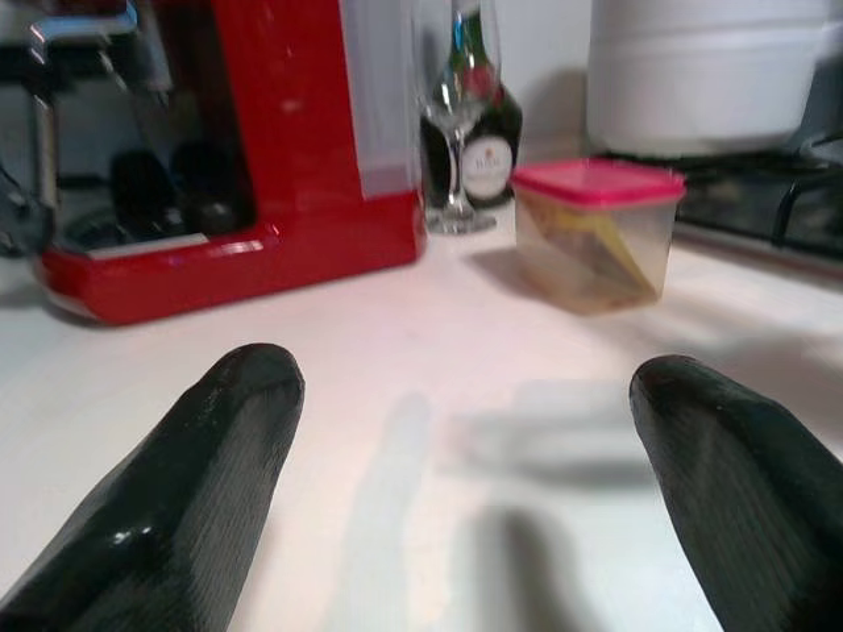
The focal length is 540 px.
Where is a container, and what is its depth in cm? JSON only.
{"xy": [598, 229], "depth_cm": 25.8}
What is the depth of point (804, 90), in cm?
43.8
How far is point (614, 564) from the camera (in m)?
0.141
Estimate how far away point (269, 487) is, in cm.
8.8
